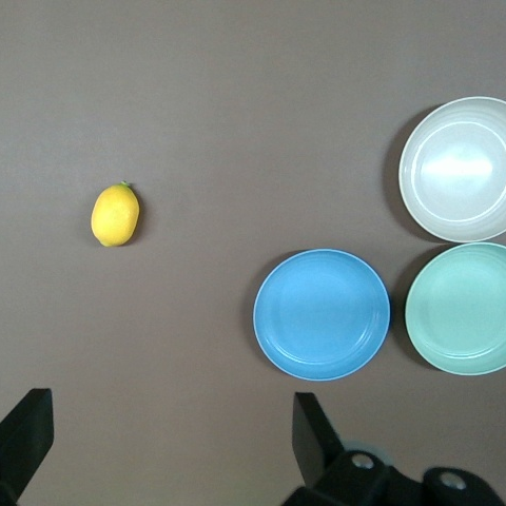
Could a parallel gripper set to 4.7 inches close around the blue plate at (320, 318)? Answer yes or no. no
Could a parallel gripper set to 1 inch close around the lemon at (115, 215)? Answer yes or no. no
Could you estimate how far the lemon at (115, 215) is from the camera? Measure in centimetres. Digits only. 55.1
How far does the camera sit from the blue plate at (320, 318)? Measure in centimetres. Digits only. 61.4
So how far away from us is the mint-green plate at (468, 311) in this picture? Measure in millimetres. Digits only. 598
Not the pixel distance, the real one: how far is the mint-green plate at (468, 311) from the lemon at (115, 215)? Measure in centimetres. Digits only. 53.0
